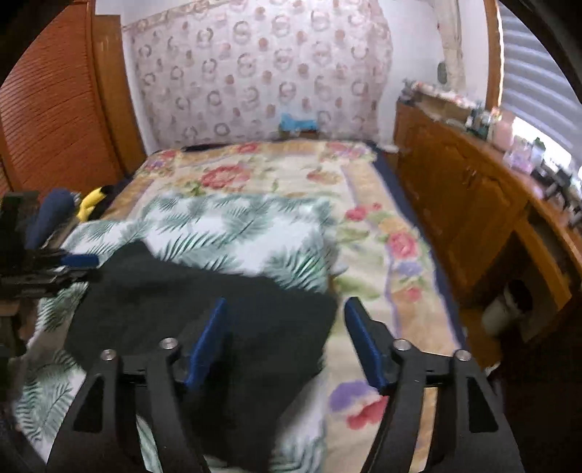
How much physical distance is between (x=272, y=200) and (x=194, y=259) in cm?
44.4

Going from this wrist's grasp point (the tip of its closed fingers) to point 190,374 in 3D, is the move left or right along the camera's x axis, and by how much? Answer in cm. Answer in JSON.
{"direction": "left", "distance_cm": 3.2}

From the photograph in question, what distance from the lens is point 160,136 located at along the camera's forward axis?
6.008ft

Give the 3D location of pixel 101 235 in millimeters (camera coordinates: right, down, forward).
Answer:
(-355, -12, 329)

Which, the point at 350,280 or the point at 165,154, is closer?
the point at 350,280

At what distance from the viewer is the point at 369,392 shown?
0.343m

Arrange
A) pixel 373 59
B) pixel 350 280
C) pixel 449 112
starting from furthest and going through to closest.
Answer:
pixel 373 59 > pixel 449 112 > pixel 350 280

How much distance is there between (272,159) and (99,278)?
1052mm

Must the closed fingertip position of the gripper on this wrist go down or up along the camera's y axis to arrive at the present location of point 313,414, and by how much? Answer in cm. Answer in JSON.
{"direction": "down", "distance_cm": 10.0}

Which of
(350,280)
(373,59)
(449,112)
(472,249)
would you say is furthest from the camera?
(373,59)

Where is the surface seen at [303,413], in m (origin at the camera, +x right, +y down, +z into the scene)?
(0.015, 0.136, 0.140)

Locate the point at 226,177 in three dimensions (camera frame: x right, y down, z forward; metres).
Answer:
(-0.272, -0.307, 1.013)

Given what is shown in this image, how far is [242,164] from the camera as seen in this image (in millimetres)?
1094

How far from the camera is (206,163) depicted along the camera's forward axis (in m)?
1.157

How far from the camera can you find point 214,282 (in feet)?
0.578

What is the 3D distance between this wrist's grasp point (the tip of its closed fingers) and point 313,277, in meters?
0.115

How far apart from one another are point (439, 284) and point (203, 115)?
6.865ft

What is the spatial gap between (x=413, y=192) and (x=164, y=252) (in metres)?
1.737

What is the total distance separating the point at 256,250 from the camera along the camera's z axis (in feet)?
0.904

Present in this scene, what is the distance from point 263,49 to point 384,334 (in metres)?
2.015

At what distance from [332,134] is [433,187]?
979 millimetres

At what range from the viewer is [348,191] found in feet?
2.789

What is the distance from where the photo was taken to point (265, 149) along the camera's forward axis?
119.8cm

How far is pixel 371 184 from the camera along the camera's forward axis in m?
0.887

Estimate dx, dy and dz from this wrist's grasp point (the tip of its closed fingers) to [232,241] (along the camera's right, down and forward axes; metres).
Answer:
(-0.068, -0.037, 0.160)

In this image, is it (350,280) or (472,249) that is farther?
(472,249)

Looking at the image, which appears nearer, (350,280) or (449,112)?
(350,280)
